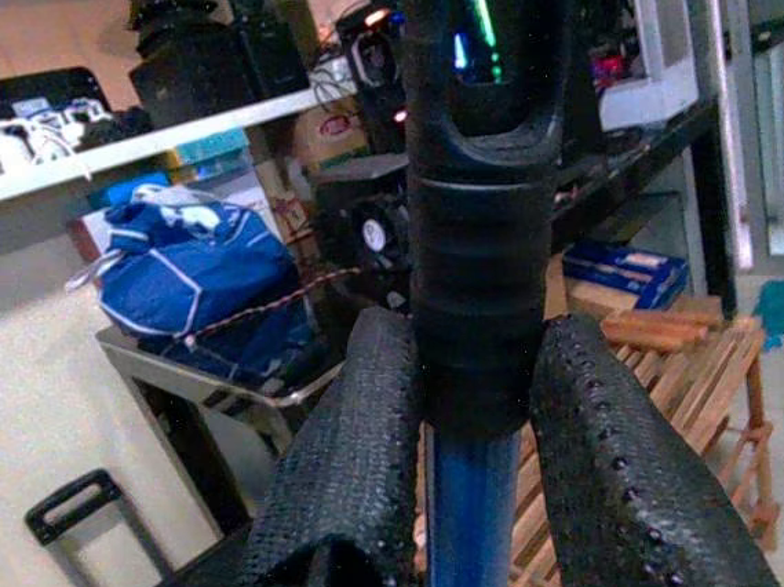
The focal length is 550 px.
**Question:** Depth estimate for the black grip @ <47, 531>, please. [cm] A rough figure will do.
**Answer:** 102

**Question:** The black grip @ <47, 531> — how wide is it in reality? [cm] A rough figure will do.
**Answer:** 8

